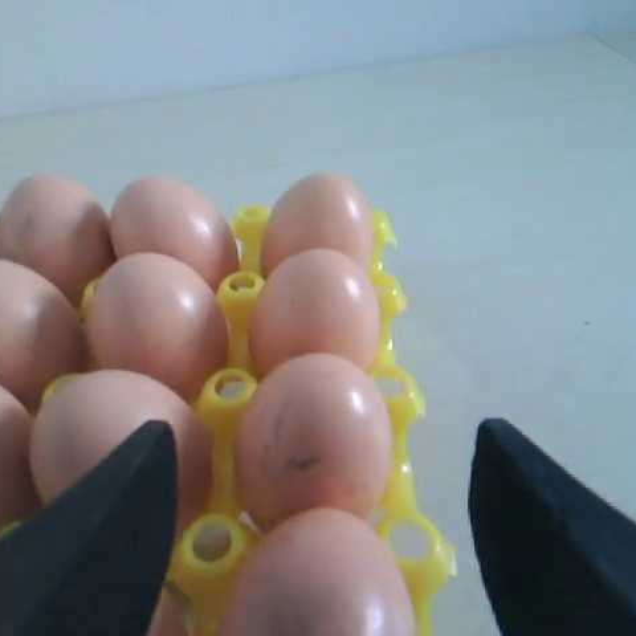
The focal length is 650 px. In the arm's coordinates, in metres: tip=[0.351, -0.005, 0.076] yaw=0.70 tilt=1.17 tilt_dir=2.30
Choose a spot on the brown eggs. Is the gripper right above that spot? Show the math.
Brown eggs: at (312, 439)
Going straight down, the gripper lands at: (331, 530)
Error right in the picture ≈ -0.005 m
Error up in the picture ≈ 0.028 m
Picture right, in the arm's axes = (cos(yaw), sin(yaw)) = (cos(0.70), sin(0.70)) = (0.765, 0.644)
Picture up, in the arm's axes = (-sin(yaw), cos(yaw)) = (-0.644, 0.765)
Move = error right × picture right + error up × picture up = -0.005 × (0.765, 0.644) + 0.028 × (-0.644, 0.765) = (-0.022, 0.018) m
Goal = tip + move = (0.351, -0.005) + (-0.022, 0.018) = (0.329, 0.013) m
Distance to move = √((-0.022)² + 0.018²) = 0.028 m
Lined up (within 0.02 m)? 0.028 ≥ 0.02, so no
